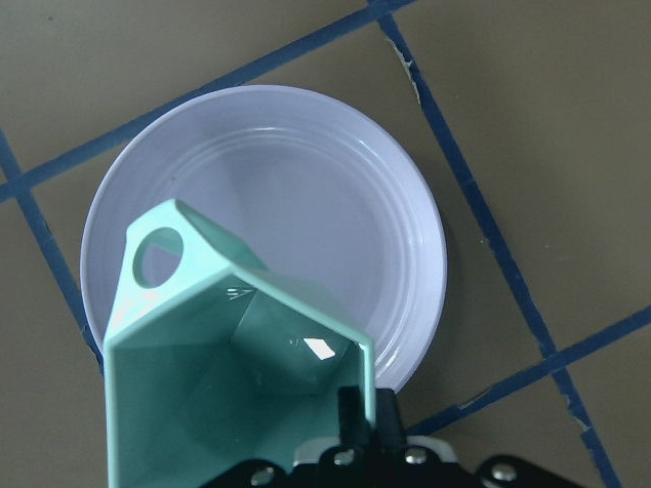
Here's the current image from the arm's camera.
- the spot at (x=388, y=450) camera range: 11.8 centimetres.
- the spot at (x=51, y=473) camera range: 28.6 centimetres.
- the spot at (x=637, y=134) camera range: 28.8 centimetres.
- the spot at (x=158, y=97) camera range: 28.6 centimetres.
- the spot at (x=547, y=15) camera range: 28.8 centimetres.
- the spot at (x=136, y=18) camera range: 28.6 centimetres.
